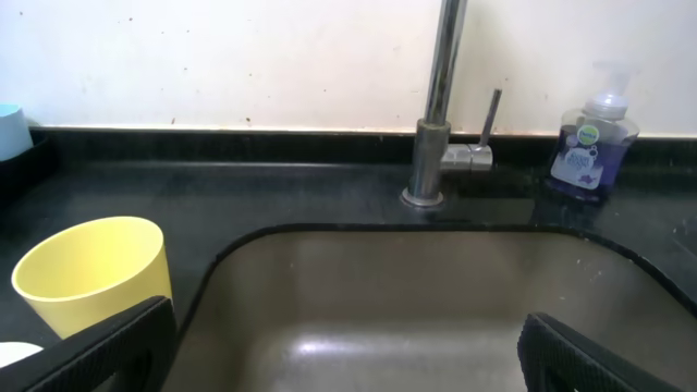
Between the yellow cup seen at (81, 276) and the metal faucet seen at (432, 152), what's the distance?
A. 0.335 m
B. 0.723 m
A
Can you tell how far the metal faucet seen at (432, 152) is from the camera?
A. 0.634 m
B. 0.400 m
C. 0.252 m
B
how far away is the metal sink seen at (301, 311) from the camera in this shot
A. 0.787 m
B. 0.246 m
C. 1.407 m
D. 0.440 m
D
